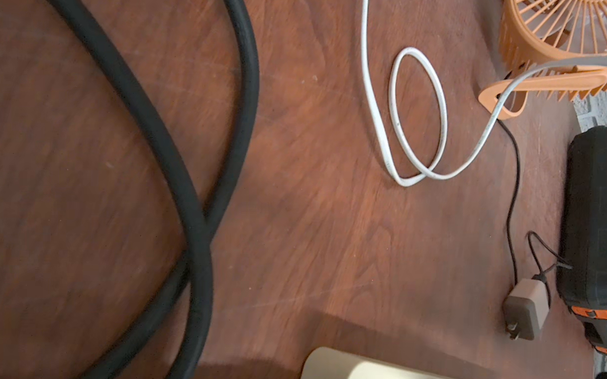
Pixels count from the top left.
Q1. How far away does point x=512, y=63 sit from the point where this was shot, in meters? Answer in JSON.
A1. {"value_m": 0.280}

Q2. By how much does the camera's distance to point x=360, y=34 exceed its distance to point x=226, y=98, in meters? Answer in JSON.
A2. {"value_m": 0.052}

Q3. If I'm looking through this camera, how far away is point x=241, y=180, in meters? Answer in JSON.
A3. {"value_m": 0.137}

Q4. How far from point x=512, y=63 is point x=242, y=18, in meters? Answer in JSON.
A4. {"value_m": 0.254}

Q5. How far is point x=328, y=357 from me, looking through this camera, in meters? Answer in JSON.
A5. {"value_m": 0.137}

